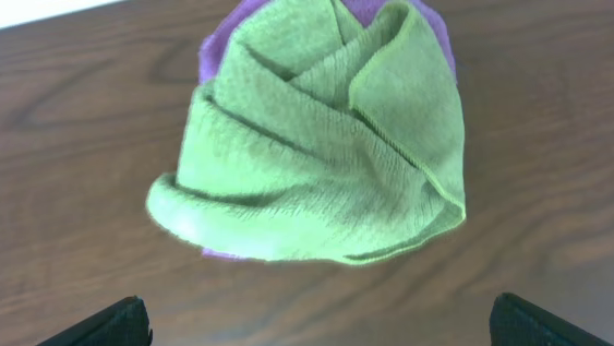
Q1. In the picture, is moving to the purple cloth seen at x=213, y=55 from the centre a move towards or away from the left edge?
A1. towards

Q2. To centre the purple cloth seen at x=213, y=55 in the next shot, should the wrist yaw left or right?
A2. left

